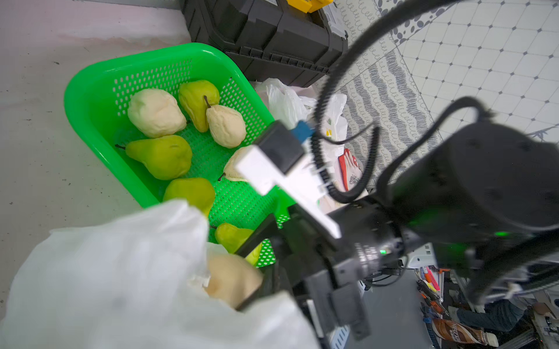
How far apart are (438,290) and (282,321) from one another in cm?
115.0

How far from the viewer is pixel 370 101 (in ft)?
2.25

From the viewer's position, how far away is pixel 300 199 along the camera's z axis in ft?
0.46

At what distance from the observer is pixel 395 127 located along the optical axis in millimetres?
668

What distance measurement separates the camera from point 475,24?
0.47m

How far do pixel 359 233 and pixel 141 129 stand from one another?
0.32 metres

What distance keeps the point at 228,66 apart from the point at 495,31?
24.41 inches

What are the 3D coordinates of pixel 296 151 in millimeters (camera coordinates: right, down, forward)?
(15, -12, 136)

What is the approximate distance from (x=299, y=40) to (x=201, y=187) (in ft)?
1.20

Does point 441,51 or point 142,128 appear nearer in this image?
point 142,128

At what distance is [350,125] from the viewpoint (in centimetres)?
76.5

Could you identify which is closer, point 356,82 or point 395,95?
point 395,95

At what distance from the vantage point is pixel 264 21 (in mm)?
358

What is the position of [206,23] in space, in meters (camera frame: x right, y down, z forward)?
(-0.126, -0.250, 0.357)

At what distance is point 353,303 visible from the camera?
0.13 meters

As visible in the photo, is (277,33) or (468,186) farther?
(277,33)

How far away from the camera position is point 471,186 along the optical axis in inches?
3.99
